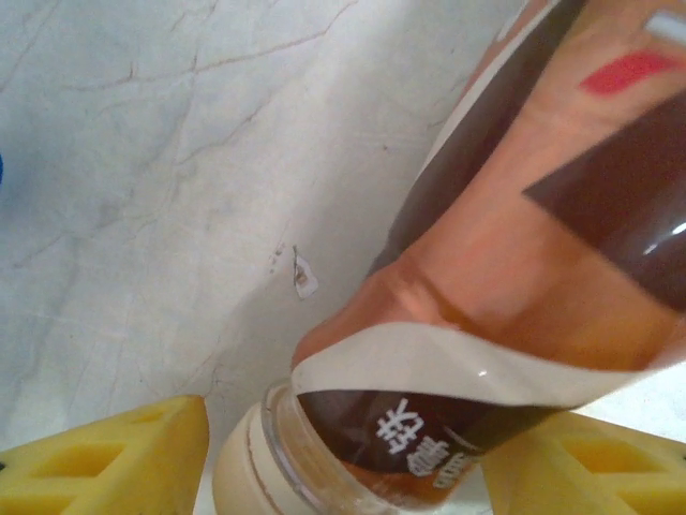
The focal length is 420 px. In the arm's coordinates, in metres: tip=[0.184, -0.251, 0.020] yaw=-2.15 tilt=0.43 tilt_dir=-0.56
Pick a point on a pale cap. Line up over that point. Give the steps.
Pale cap: at (248, 472)
Going straight down, the gripper lands at: (340, 418)
Error right in the picture ≈ -0.017 m
Error up in the picture ≈ -0.003 m
Picture right, in the arm's axes = (cos(yaw), sin(yaw)) = (cos(-2.15), sin(-2.15)) = (-0.547, -0.837)
Picture up, in the arm's axes = (-sin(yaw), cos(yaw)) = (0.837, -0.547)
Move = error right × picture right + error up × picture up = -0.017 × (-0.547, -0.837) + (-0.003) × (0.837, -0.547) = (0.007, 0.016) m
New position = tip + move = (0.184, -0.251) + (0.007, 0.016) = (0.191, -0.235) m
Length of the move = √(0.007² + 0.016²) = 0.017 m
Lined up before the move (within 0.02 m)? 0.017 < 0.02, so yes
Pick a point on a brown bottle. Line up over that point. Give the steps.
Brown bottle: at (536, 247)
Going straight down, the gripper lands at: (340, 418)
Error right in the picture ≈ 0.023 m
Error up in the picture ≈ 0.036 m
Picture right, in the arm's axes = (cos(yaw), sin(yaw)) = (cos(-2.15), sin(-2.15)) = (-0.547, -0.837)
Picture up, in the arm's axes = (-sin(yaw), cos(yaw)) = (0.837, -0.547)
Move = error right × picture right + error up × picture up = 0.023 × (-0.547, -0.837) + 0.036 × (0.837, -0.547) = (0.018, -0.039) m
New position = tip + move = (0.184, -0.251) + (0.018, -0.039) = (0.202, -0.290) m
Length of the move = √(0.018² + (-0.039)²) = 0.043 m
Lined up before the move (within 0.02 m)? 0.043 ≥ 0.02, so no
